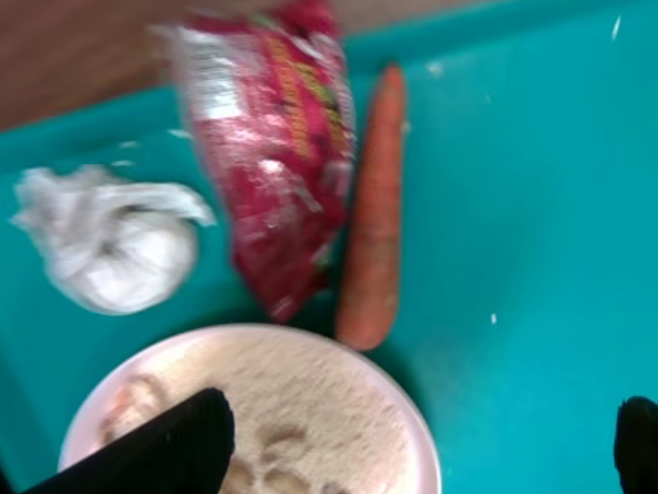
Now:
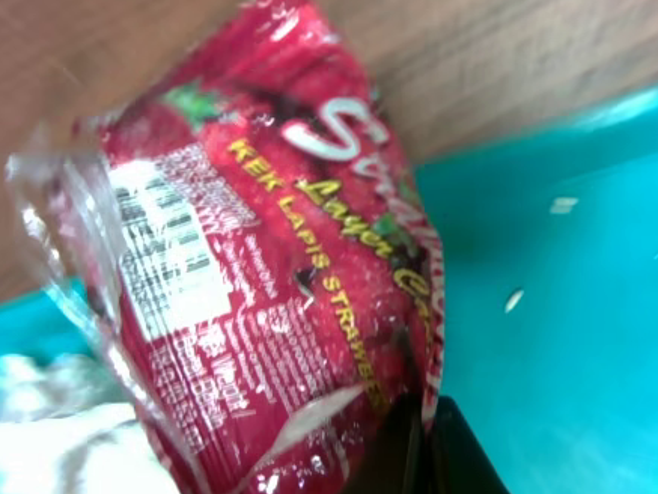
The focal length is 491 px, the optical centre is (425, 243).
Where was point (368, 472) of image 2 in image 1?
on the gripper
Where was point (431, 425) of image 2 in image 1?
on the gripper
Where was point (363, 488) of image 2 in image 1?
on the gripper
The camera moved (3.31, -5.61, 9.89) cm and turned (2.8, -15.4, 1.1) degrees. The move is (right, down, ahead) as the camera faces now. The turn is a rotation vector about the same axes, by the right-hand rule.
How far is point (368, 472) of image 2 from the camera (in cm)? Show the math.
Same point in image 1: it moves with the camera, so can't triangulate
Depth ≈ 6.3 cm
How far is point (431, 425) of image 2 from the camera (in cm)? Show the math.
Same point in image 1: it moves with the camera, so can't triangulate
Depth ≈ 7.8 cm
